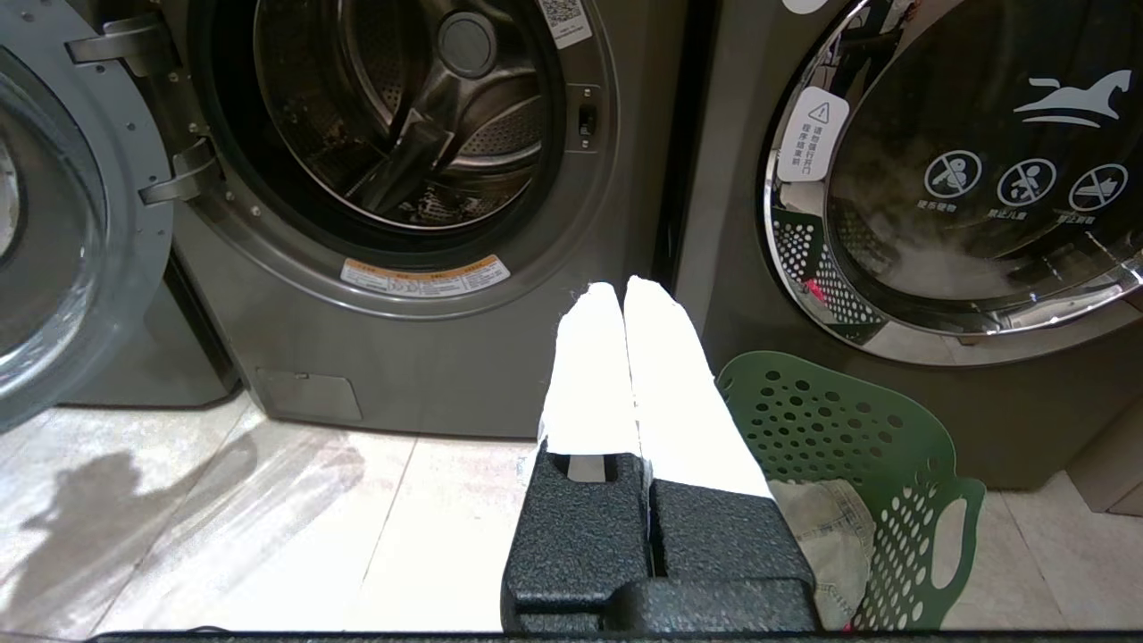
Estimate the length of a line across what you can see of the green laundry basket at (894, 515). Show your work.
True size ≈ 32.0 cm
Edge pixels: (804, 360), (949, 608)
Apparent size = sqrt((949 - 804)^2 + (608 - 360)^2) = 287 px
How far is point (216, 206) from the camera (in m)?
0.779
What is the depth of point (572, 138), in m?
0.716
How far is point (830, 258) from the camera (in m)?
0.704
